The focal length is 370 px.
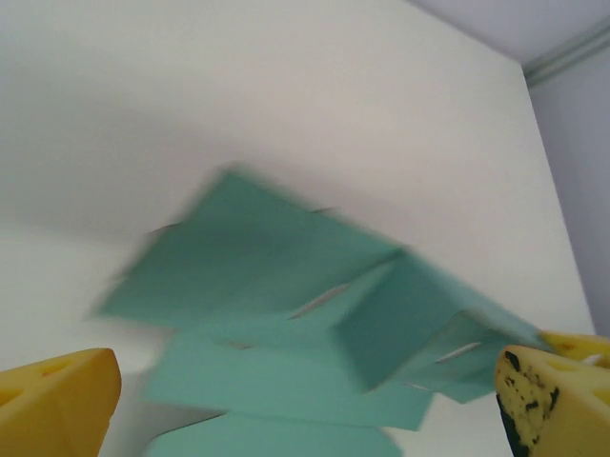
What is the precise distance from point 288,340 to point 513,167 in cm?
46.8

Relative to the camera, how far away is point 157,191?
9.80 inches

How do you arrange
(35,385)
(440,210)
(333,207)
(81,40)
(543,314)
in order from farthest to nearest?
1. (543,314)
2. (440,210)
3. (333,207)
4. (81,40)
5. (35,385)

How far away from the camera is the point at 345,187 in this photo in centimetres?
34.9

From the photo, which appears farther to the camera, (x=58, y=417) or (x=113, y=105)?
(x=113, y=105)

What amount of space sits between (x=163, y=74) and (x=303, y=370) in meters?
0.24

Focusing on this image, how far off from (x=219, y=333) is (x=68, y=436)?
0.17 metres

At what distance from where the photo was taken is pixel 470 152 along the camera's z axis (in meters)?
0.49

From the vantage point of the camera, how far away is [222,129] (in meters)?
0.29

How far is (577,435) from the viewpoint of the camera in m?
0.07

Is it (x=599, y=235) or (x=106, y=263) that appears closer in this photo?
(x=106, y=263)

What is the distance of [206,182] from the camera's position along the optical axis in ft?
0.89

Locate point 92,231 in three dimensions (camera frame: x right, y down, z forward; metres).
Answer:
(-0.125, 0.002, 0.221)

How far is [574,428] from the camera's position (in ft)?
0.23

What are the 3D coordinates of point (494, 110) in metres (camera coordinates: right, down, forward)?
(0.295, -0.180, 0.568)

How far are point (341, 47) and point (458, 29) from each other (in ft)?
0.96

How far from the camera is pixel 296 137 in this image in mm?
330

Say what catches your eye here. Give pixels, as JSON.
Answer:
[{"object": "partly folded card", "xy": [286, 267]}]
